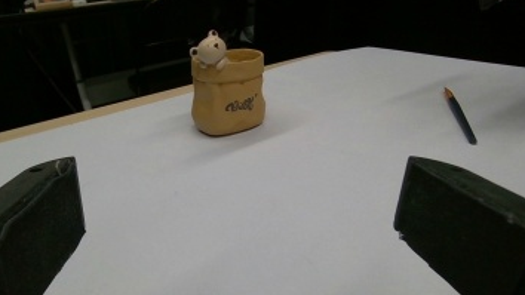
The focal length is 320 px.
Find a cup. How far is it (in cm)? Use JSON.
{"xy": [229, 94], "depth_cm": 33.0}
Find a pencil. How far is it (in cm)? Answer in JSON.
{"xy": [460, 114], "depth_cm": 34.0}
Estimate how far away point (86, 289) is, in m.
0.190
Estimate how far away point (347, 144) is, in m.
0.317
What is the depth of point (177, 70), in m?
1.495
